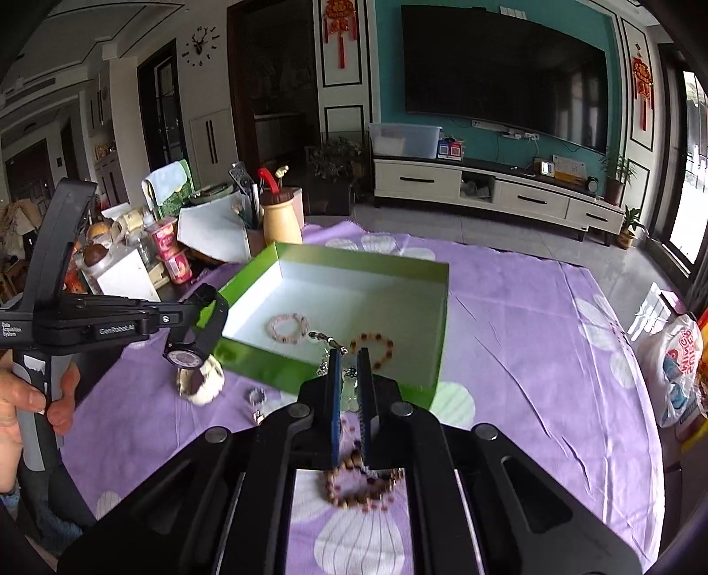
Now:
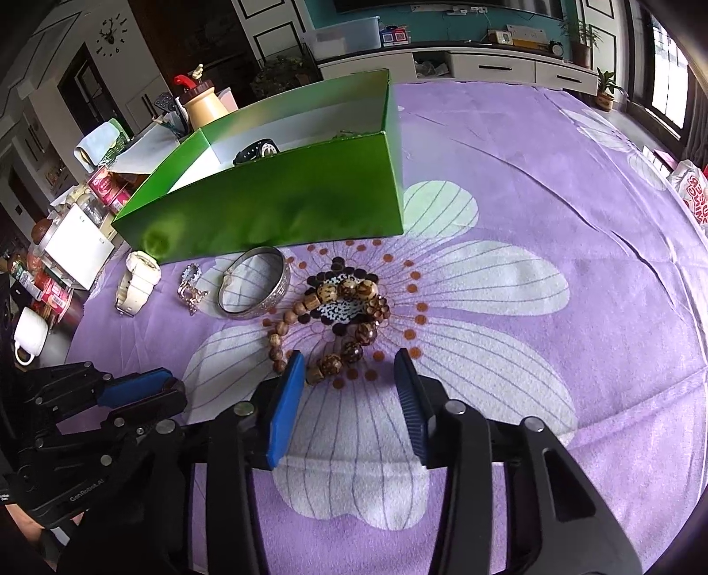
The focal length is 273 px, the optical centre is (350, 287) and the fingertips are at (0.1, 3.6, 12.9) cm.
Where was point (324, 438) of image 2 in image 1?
[351, 535]
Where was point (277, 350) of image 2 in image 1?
[330, 484]
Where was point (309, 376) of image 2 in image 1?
[348, 502]
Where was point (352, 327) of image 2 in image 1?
[379, 481]
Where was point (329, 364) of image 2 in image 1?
[364, 500]
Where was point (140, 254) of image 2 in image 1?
[210, 359]
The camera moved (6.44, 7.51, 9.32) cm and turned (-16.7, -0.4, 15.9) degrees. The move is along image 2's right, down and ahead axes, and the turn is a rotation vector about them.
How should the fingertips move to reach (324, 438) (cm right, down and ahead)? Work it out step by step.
In image 1: (351, 535)
Lens distortion: too large to triangulate
Depth by eye: about 11.6 cm
Right of the camera: about -1.2 cm
Down from the camera: about 7.2 cm
From the fingertips = (right, down, depth) - fingertips = (-1.2, 7.2, 11.6) - (0.1, 3.6, 12.9) = (-1.3, 3.6, -1.3) cm
Between the fingers? no
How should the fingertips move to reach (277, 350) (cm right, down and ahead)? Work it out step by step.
In image 1: (330, 484)
Lens distortion: too large to triangulate
Depth by eye: about 14.4 cm
Right of the camera: about -4.0 cm
Down from the camera: about 3.4 cm
From the fingertips = (right, down, depth) - fingertips = (-4.0, 3.4, 14.4) - (0.1, 3.6, 12.9) = (-4.1, -0.2, 1.5) cm
Between the fingers? maybe
